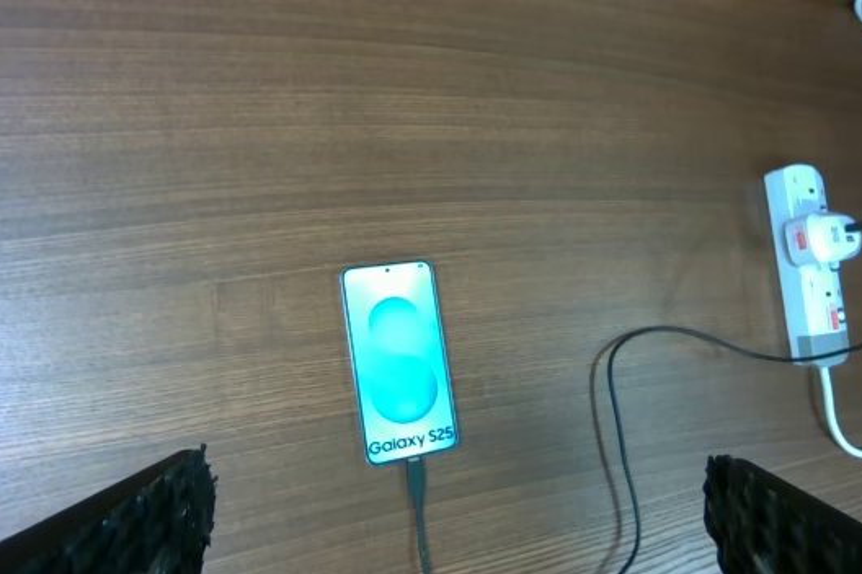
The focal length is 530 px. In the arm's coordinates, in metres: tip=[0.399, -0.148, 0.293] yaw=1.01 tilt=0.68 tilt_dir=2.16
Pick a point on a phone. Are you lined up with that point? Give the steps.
Phone: at (394, 325)
Spot straight below the gripper: (331, 403)
Gap right in the image ≈ 0.042 m
Gap up in the image ≈ 0.058 m
Image right, in the arm's axes = (cos(yaw), sin(yaw)) = (cos(1.01), sin(1.01)) = (0.532, 0.847)
Image up, in the arm's axes = (-sin(yaw), cos(yaw)) = (-0.847, 0.532)
Move = gap right × image right + gap up × image up = 0.042 × (0.532, 0.847) + 0.058 × (-0.847, 0.532) = (-0.027, 0.066) m
New position = tip + move = (0.399, -0.148) + (-0.027, 0.066) = (0.372, -0.082) m
Distance to move = √((-0.027)² + 0.066²) = 0.071 m
Lined up (within 0.02 m)? 0.071 ≥ 0.02, so no
